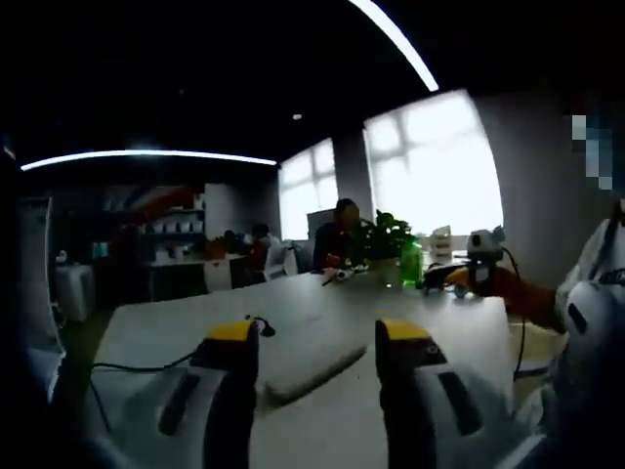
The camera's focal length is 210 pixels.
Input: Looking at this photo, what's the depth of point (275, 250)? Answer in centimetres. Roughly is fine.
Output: 281 cm, roughly.
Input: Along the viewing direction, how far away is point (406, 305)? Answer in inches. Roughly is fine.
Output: I'd estimate 25 in.
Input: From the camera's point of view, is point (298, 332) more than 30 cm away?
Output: Yes.
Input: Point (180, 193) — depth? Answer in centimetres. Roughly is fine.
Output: It's roughly 412 cm from the lens.
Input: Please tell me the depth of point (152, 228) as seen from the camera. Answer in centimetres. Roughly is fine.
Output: Approximately 352 cm.
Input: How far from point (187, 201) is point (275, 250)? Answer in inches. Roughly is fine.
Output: My estimate is 123 in.
